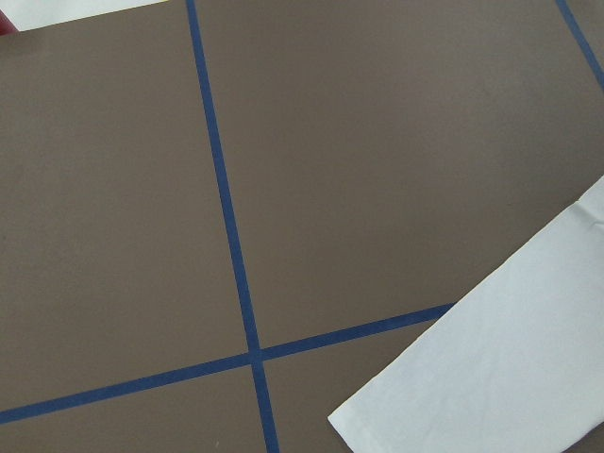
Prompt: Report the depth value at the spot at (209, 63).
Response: Estimated at 469 mm.

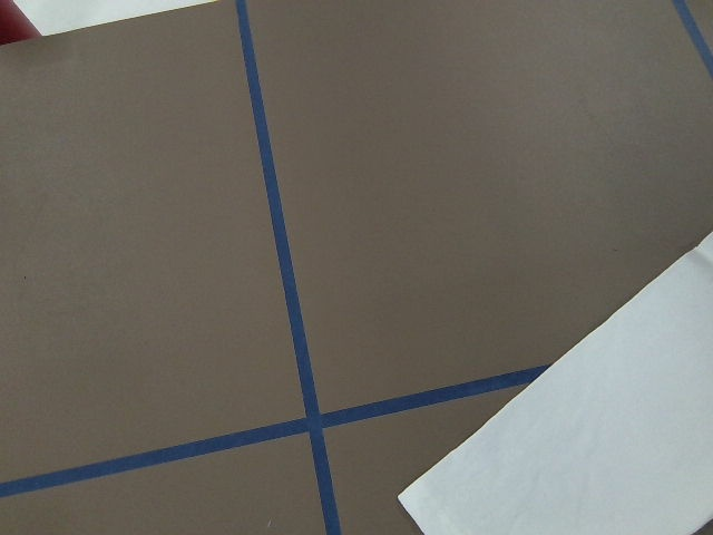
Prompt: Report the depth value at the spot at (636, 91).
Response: Estimated at 453 mm.

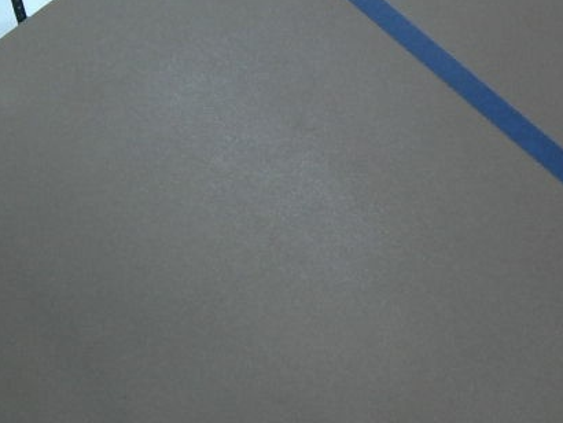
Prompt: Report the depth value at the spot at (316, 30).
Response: Estimated at 265 mm.

